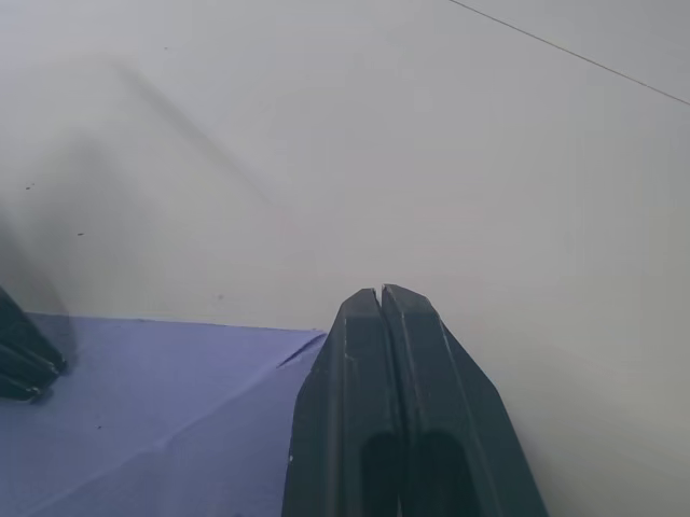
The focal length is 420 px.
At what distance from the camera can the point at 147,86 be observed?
0.169 m

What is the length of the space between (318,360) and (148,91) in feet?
0.481

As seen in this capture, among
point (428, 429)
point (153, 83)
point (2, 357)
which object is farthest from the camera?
point (153, 83)

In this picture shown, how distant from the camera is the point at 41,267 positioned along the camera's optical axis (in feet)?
0.379

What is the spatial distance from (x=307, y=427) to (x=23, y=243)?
0.363 ft

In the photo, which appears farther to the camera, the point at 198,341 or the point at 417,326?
the point at 198,341

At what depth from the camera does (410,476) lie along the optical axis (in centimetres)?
6.0

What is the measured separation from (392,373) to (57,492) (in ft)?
0.244

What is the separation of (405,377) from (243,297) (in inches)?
2.24

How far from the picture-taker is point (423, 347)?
2.66 inches

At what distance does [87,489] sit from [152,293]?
0.045 metres

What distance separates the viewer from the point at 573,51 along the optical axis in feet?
0.606

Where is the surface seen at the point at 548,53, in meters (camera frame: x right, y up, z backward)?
(0.089, 0.089, -0.182)

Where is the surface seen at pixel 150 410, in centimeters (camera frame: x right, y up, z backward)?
(-4.3, -3.4, -9.2)

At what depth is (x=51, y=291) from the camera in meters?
0.111

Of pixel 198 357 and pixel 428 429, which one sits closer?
pixel 428 429

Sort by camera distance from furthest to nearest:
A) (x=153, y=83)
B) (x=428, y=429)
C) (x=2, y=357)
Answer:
(x=153, y=83) > (x=2, y=357) > (x=428, y=429)

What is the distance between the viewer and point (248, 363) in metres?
0.096

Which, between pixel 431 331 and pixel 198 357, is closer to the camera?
pixel 431 331

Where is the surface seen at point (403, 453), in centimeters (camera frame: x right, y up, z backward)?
(0.8, -2.8, -5.9)

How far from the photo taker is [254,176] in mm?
139

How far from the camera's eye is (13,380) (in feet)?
0.288

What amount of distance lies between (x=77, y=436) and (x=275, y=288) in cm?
5.4
